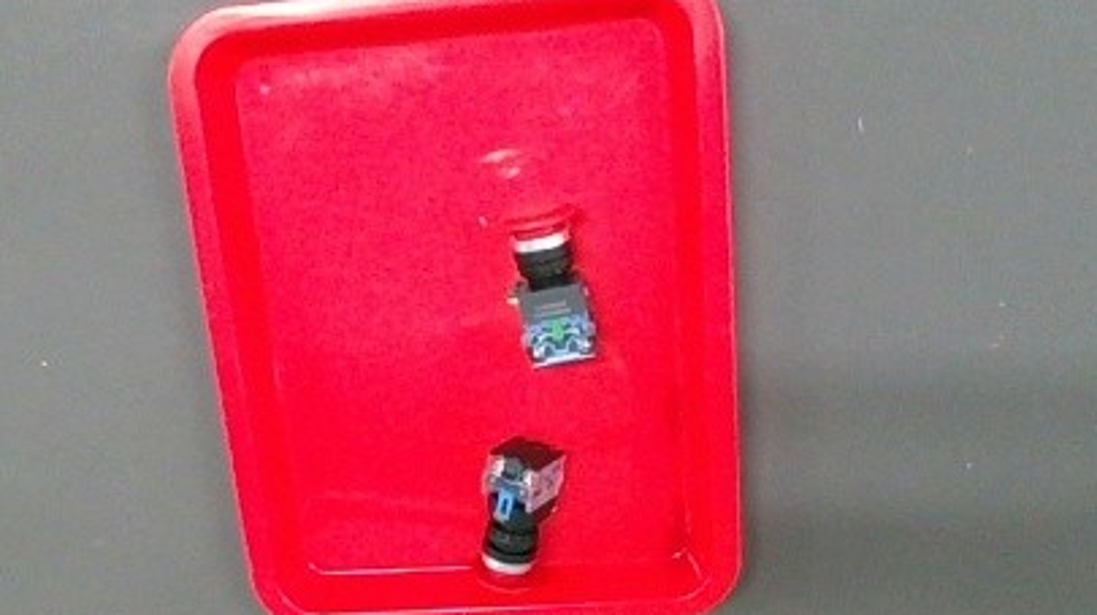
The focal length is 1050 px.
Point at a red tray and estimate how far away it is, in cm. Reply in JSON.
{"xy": [377, 136], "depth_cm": 53.2}
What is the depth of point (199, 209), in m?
0.53
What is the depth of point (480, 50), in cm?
51.6
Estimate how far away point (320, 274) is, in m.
0.56
